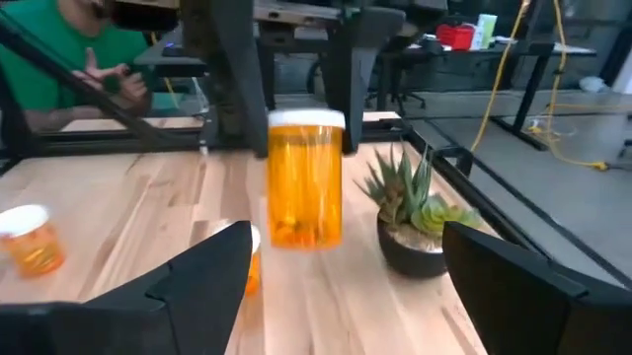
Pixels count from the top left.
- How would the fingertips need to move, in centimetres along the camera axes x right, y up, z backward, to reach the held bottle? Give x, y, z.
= (-1.8, 1.6, -4.7)
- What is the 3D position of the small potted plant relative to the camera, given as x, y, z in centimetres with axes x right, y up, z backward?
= (10.4, -4.3, -34.1)
